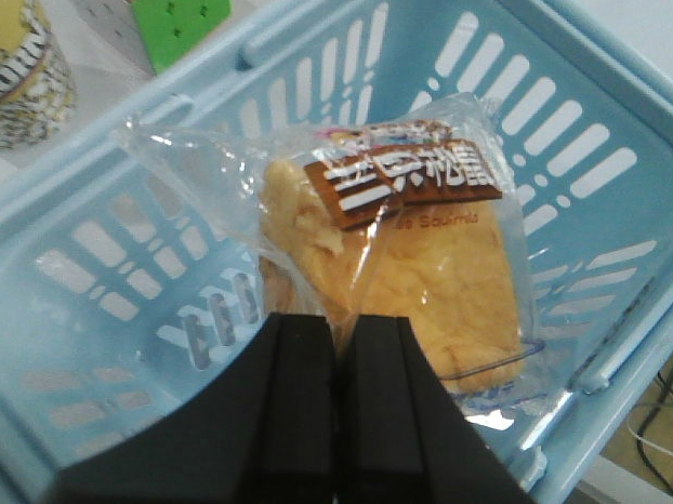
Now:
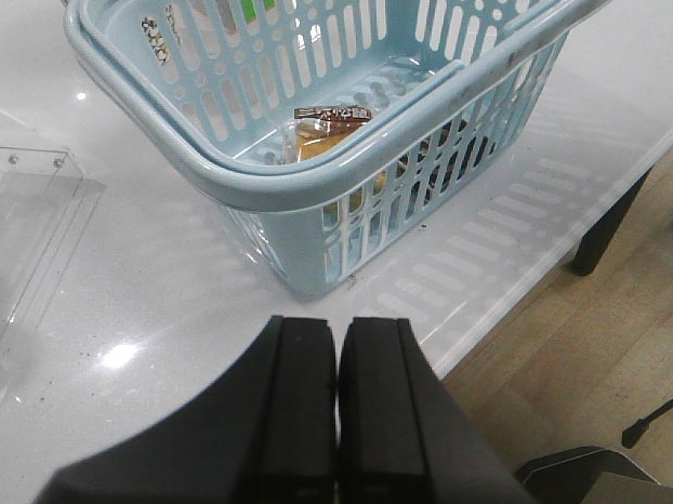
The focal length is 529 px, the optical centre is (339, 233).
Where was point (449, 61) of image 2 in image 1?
hidden
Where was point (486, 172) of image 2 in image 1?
hidden
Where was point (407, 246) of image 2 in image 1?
hidden
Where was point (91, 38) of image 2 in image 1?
out of view
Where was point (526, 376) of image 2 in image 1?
hidden
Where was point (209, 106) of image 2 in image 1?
[138, 280]
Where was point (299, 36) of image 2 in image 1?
hidden
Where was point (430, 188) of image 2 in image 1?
hidden
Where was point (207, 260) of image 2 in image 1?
hidden
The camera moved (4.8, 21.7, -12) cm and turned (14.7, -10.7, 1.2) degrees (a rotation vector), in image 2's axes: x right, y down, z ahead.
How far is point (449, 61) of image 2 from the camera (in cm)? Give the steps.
In image 1: hidden, so can't triangulate
Estimated depth ≈ 51.0 cm
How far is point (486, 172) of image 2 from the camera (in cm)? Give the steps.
In image 1: hidden, so can't triangulate
Estimated depth ≈ 46.4 cm
